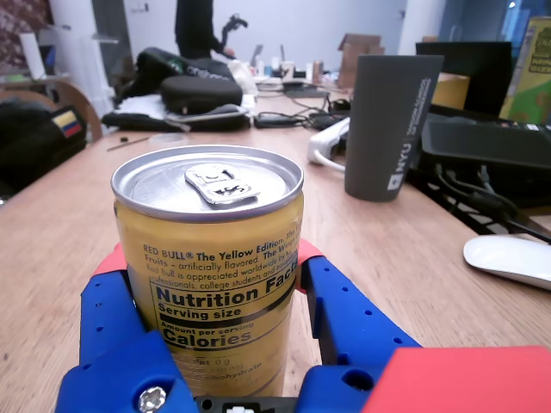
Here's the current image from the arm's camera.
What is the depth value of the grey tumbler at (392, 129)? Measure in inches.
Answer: 11.3 inches
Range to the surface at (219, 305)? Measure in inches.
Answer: 3.4 inches
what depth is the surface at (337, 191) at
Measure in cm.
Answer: 35.9 centimetres
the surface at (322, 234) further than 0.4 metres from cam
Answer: No
